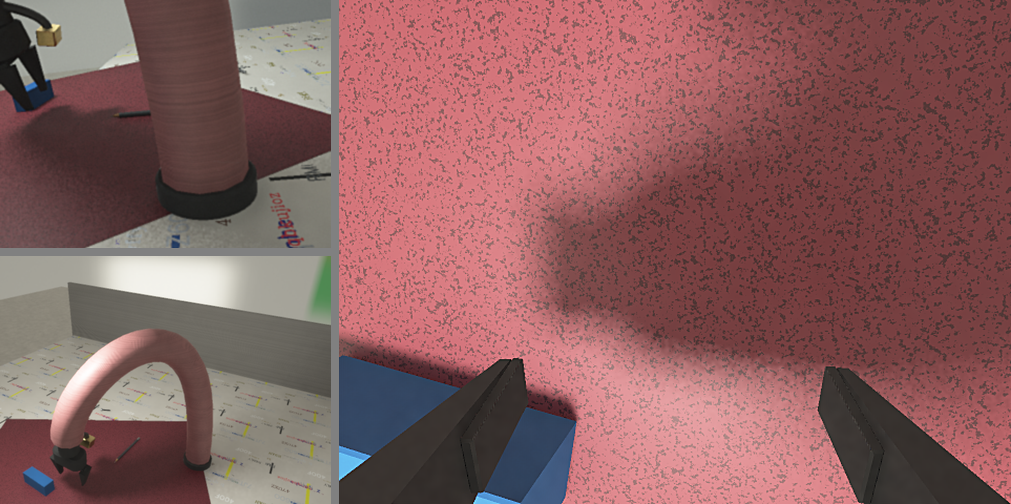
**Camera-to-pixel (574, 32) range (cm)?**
11.5

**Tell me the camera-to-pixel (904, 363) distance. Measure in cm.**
11.6

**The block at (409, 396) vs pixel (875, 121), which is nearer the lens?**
pixel (875, 121)

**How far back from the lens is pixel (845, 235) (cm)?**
11.3

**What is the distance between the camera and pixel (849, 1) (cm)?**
10.2

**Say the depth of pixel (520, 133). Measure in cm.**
12.3

